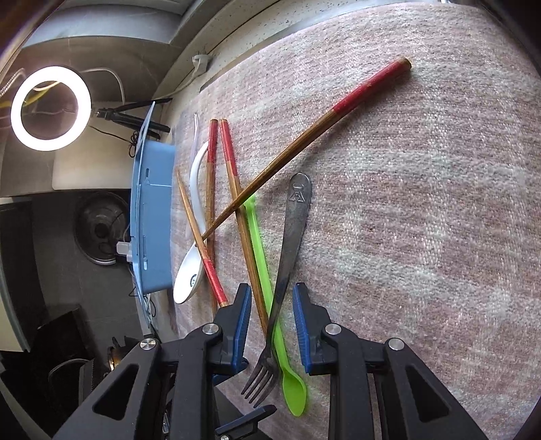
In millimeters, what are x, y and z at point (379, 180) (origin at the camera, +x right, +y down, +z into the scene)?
(47, -24, 81)

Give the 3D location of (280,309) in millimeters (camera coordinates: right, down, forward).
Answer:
(6, 49, 130)

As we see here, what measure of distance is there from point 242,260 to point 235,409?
0.236 metres

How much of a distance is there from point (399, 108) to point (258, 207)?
10.7 centimetres

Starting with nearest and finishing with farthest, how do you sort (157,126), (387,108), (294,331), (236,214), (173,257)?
(387,108), (294,331), (236,214), (173,257), (157,126)

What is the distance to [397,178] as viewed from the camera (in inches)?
2.93

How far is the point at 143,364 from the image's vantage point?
0.177ft

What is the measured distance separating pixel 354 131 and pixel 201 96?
0.714 ft

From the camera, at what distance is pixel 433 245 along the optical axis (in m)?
0.065

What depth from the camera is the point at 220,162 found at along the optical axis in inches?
7.10

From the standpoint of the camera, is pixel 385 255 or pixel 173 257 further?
pixel 173 257

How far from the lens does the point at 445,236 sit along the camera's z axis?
0.061 m

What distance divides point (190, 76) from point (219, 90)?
0.286 m

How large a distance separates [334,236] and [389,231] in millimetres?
28

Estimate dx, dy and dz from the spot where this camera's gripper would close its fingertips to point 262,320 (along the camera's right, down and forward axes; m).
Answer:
(-0.008, 0.023, 0.008)

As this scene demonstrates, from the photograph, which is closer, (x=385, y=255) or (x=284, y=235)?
(x=385, y=255)

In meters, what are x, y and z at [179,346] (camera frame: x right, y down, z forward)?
(-0.038, 0.046, 0.072)

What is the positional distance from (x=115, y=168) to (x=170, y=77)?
0.308 meters

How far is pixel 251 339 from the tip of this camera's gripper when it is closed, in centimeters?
6.4

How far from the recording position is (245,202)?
151 millimetres

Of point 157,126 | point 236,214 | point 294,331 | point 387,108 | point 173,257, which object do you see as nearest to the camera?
point 387,108

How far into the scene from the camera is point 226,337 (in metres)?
0.078

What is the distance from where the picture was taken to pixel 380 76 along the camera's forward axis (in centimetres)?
6.4

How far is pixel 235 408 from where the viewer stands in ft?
0.715

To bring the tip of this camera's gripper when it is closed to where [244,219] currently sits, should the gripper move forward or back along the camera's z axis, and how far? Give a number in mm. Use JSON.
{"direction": "forward", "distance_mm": 22}

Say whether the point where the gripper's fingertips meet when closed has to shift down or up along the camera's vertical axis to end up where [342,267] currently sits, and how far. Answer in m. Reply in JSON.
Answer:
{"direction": "up", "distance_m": 0.021}

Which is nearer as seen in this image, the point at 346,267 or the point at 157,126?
the point at 346,267
